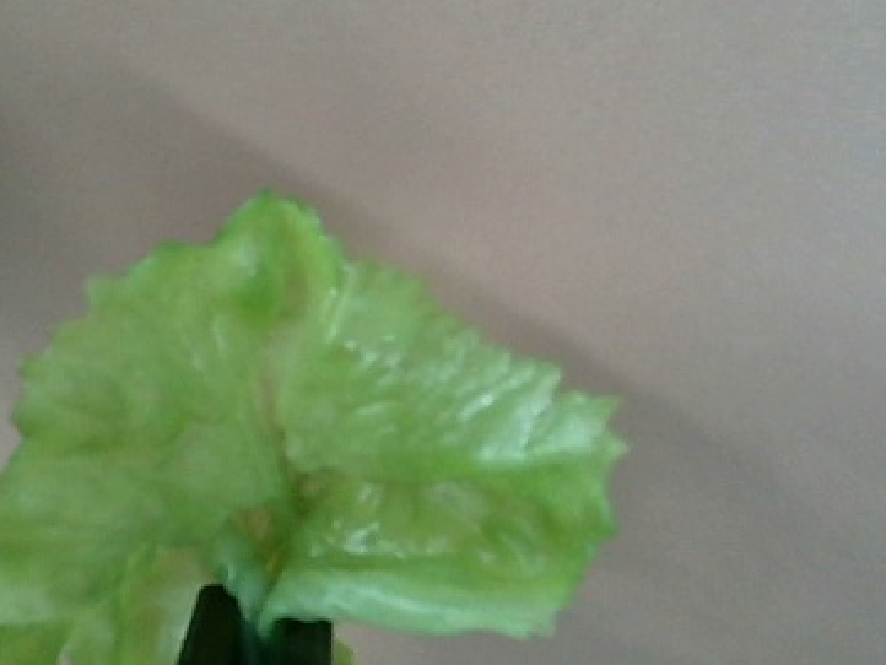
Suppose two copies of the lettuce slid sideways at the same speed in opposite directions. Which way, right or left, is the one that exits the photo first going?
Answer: left
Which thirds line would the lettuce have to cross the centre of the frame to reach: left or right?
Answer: right
